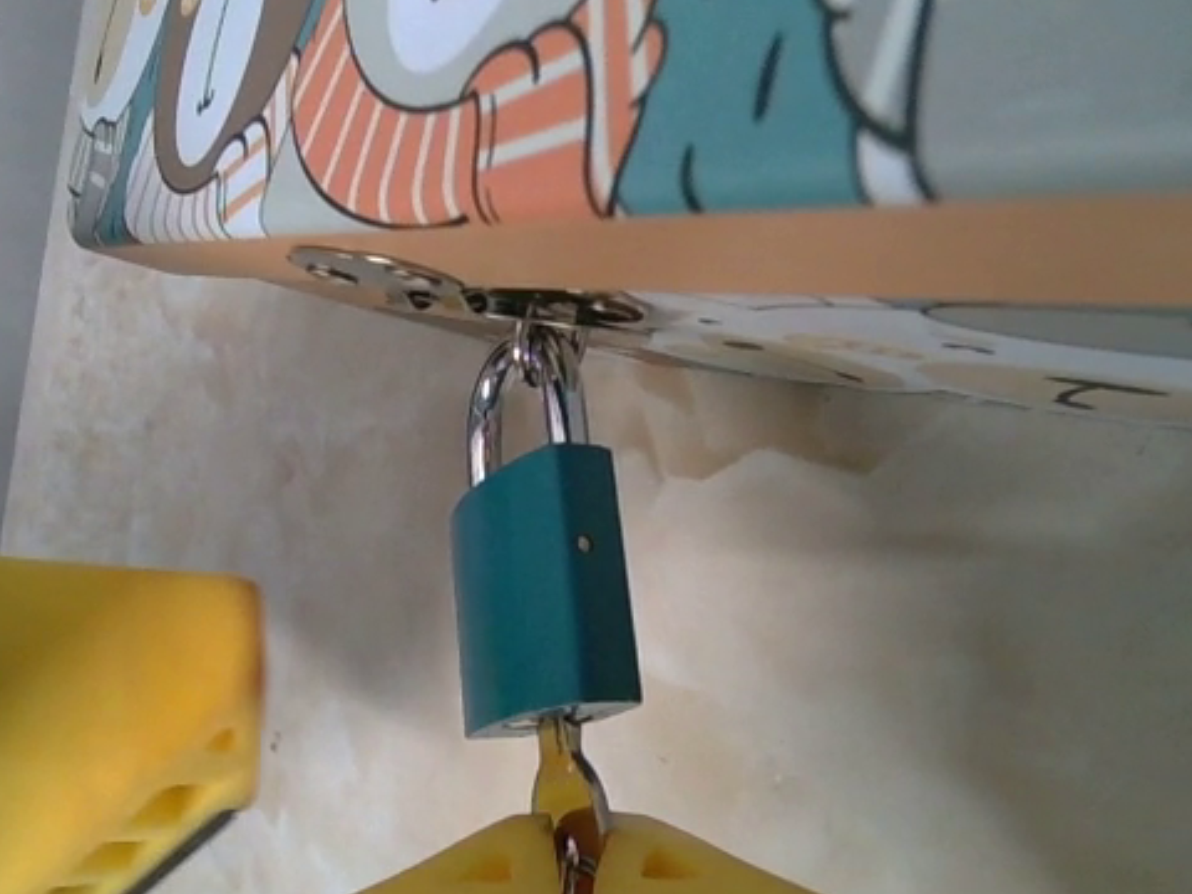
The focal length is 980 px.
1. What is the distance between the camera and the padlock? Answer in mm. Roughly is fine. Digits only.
90
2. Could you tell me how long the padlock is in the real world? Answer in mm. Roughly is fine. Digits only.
37
